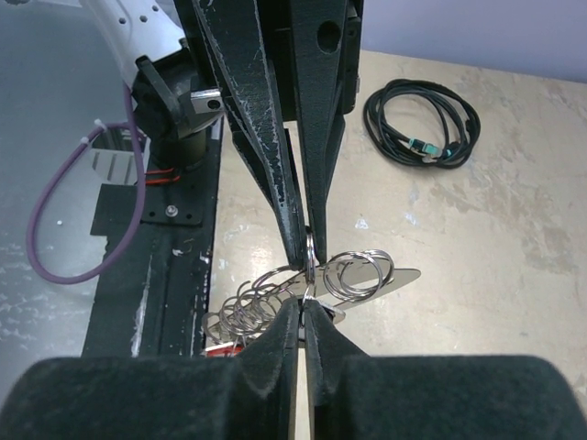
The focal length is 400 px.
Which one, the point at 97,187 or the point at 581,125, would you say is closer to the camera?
the point at 97,187

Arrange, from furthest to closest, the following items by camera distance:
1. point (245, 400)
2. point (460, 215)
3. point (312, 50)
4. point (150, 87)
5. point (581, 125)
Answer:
point (581, 125), point (460, 215), point (150, 87), point (312, 50), point (245, 400)

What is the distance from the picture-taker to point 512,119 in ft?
2.13

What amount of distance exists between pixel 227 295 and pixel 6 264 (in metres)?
0.22

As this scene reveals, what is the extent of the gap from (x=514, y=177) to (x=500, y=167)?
0.98 inches

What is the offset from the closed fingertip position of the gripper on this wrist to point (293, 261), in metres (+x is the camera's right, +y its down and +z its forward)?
(-0.003, -0.013, 0.001)

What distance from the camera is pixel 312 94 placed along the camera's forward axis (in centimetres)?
13.5

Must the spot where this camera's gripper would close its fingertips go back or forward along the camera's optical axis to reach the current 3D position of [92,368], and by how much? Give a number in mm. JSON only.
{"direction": "back", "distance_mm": 114}

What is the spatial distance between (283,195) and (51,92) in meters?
0.51

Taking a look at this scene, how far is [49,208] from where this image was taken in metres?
0.44

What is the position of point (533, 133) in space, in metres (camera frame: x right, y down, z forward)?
(0.397, -0.143, 0.642)

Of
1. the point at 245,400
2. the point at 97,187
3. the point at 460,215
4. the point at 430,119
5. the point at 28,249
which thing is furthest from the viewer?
the point at 430,119

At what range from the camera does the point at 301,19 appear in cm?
12.9

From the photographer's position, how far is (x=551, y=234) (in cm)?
54.5

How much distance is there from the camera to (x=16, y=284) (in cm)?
39.7

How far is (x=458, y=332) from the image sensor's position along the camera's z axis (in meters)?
0.45

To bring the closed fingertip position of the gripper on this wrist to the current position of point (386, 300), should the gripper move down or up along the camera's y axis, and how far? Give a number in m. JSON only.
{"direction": "down", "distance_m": 0.065}

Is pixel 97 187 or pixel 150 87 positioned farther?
pixel 97 187

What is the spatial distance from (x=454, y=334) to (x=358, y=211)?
186mm

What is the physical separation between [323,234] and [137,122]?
1.096 feet

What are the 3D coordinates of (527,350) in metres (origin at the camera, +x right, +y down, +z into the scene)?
(0.276, 0.154, 0.454)

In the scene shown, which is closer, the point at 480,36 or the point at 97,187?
the point at 97,187

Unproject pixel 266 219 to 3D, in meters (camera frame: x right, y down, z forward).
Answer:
(-0.032, 0.000, 0.484)

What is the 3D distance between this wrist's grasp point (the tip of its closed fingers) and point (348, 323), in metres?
0.31

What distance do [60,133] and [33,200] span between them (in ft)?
0.31

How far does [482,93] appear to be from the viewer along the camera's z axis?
0.67 metres

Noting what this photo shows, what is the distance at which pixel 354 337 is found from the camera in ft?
1.41
